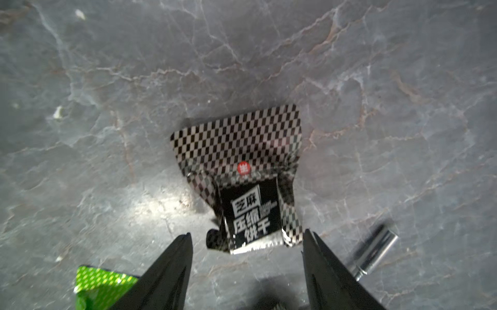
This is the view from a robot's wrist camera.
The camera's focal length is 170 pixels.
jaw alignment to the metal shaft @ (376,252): right: 92mm; down: 27mm
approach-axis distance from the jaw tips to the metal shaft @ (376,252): 17mm
